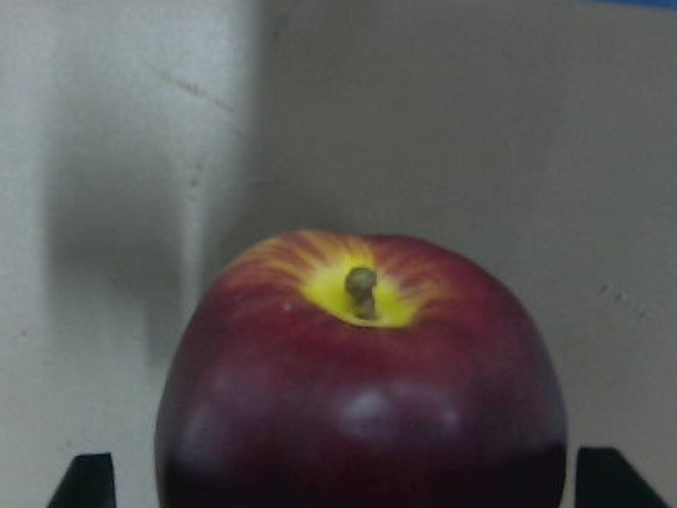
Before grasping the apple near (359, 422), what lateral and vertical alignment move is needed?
Right by 1 mm, then up by 22 mm.
